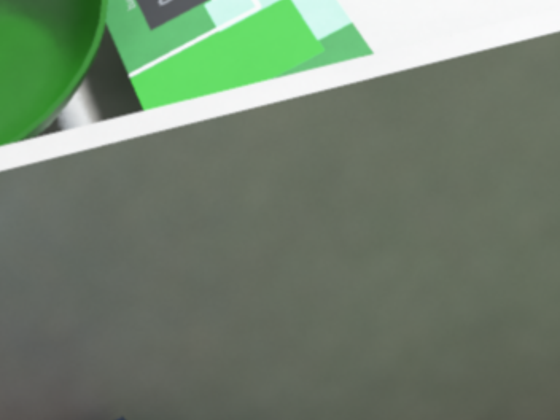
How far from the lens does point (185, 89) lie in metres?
0.54

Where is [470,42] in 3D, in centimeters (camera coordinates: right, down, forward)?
(4.9, -4.3, 34.1)

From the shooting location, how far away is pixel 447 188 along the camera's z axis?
36.7cm

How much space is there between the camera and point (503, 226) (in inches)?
15.18

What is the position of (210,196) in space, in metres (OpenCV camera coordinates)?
(-0.018, -0.004, 0.339)

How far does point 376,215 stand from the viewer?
36.5 cm

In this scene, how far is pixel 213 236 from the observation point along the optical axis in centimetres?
34.9

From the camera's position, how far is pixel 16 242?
0.33 m

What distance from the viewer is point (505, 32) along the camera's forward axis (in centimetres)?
34.3

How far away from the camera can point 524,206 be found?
1.256ft

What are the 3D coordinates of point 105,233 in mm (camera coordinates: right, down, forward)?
(-45, 6, 335)

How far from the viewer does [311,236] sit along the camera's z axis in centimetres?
36.1
